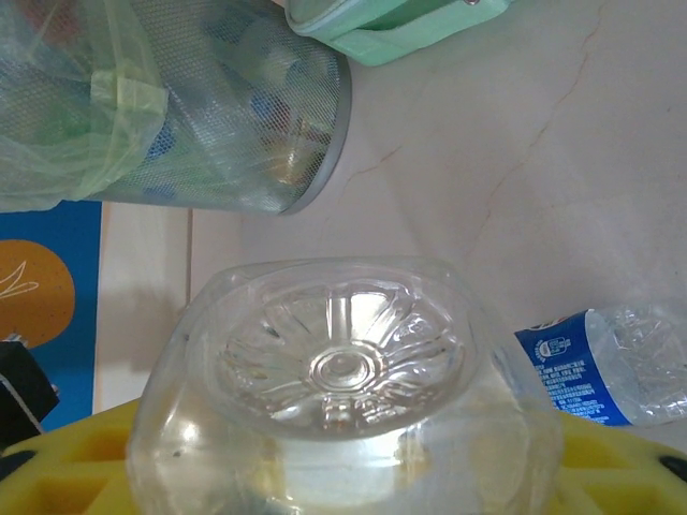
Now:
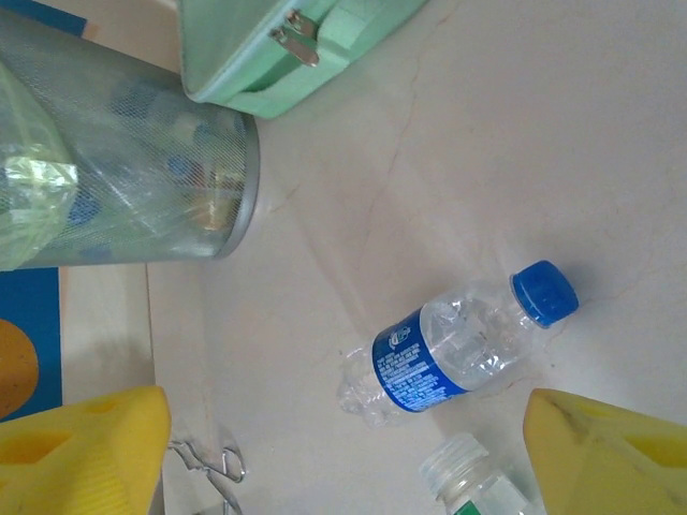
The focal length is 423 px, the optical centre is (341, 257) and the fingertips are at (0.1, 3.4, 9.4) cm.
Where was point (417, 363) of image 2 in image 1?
[578, 384]
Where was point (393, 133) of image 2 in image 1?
[545, 100]
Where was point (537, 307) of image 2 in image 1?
out of view
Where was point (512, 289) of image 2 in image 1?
out of view
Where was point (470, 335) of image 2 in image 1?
[666, 367]
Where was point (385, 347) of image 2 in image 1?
[531, 356]
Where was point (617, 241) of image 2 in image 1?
out of view
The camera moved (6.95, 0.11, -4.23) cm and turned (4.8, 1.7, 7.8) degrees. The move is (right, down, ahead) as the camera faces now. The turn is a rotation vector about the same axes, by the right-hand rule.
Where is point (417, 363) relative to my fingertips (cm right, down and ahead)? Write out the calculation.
Same point in image 1: (578, 384)
Lens distortion: small
Without the rotation = (578, 384) rotated by (-4.8, -1.7, -7.8) degrees = (585, 388)
Parallax in x = 585 - 417 = 168 px
Pixels from centre = 585 - 341 = 244 px
Depth = (focal length * move right - pixels from centre * move ahead) / parallax = (423 * 6.95 - 244 * (-4.23)) / 168 = (2939.85 - (-1032.12)) / 168 = 3971.97 / 168 = 23.6 cm
Right of the camera = (x - centre x) * depth / focal length = (417 - 341) * 23.6 / 423 = 4.2 cm
Down from the camera = (y - centre y) * depth / focal length = (363 - 257) * 23.6 / 423 = 5.9 cm
Offset = (right, down, depth) - fingertips = (4.2, 5.9, 23.6) - (0.1, 3.4, 9.4) = (4.1, 2.5, 14.2) cm
Is that point where the fingertips would close? no
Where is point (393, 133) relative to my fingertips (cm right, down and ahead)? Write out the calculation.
Same point in image 1: (545, 100)
Lens distortion: small
Without the rotation = (545, 100) rotated by (-4.8, -1.7, -7.8) degrees = (504, 117)
Parallax in x = 504 - 393 = 111 px
Pixels from centre = 504 - 341 = 163 px
Depth = (focal length * move right - pixels from centre * move ahead) / parallax = (423 * 6.95 - 163 * (-4.23)) / 111 = (2939.85 - (-689.49)) / 111 = 3629.34 / 111 = 32.7 cm
Right of the camera = (x - centre x) * depth / focal length = (393 - 341) * 32.7 / 423 = 4.0 cm
Down from the camera = (y - centre y) * depth / focal length = (133 - 257) * 32.7 / 423 = -9.6 cm
Offset = (right, down, depth) - fingertips = (4.0, -9.6, 32.7) - (0.1, 3.4, 9.4) = (3.9, -13.0, 23.3) cm
Is that point where the fingertips would close? no
